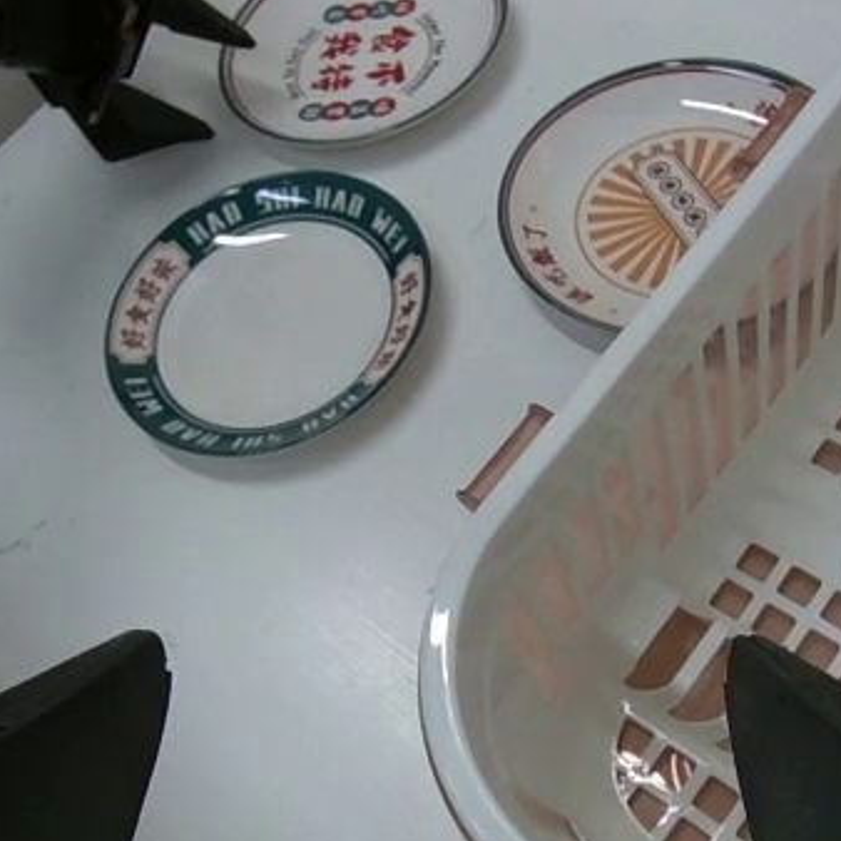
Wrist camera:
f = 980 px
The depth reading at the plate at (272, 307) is 57.8 centimeters.
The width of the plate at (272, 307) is 19.7 centimeters.
